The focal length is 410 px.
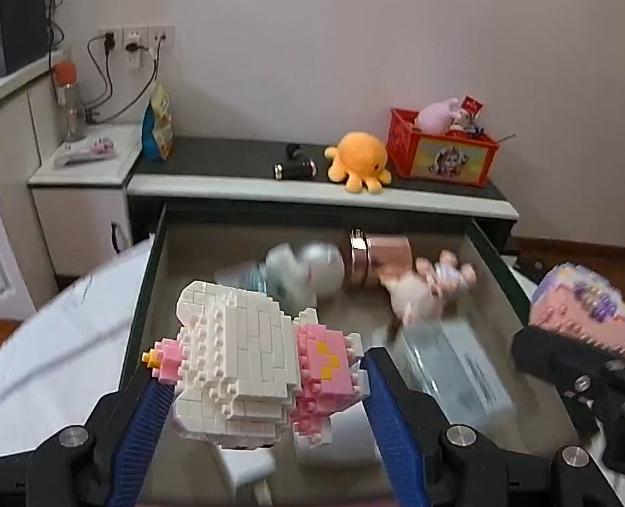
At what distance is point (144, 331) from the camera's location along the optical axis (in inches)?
9.35

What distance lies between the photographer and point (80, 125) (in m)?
1.11

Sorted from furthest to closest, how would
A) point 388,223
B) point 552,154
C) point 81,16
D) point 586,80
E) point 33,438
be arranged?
point 552,154, point 586,80, point 81,16, point 388,223, point 33,438

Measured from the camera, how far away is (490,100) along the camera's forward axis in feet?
4.39

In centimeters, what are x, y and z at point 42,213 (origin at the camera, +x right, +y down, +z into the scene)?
(-76.9, -11.6, 98.8)

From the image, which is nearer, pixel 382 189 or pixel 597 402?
pixel 597 402

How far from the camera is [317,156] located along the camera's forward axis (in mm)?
1265

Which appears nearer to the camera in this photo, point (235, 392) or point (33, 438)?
point (235, 392)

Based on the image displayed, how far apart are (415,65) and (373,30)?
0.611 feet

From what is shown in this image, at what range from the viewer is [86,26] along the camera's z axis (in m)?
1.01

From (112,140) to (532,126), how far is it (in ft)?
5.03

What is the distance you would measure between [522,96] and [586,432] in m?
1.48

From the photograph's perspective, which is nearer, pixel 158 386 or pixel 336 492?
pixel 158 386

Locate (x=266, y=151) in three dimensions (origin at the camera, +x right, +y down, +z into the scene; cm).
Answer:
(-14.2, -32.3, 126.1)

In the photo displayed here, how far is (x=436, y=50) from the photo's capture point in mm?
1213

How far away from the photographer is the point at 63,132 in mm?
1098

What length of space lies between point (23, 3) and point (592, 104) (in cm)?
206.6

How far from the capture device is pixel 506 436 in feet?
0.81

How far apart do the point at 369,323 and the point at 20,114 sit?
1052 mm

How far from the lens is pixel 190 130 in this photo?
1.28 metres

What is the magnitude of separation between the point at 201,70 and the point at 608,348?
4.268 feet

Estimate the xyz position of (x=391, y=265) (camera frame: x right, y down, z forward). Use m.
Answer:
(0.063, 0.009, 0.325)

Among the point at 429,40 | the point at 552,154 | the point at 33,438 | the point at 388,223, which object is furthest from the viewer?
the point at 552,154
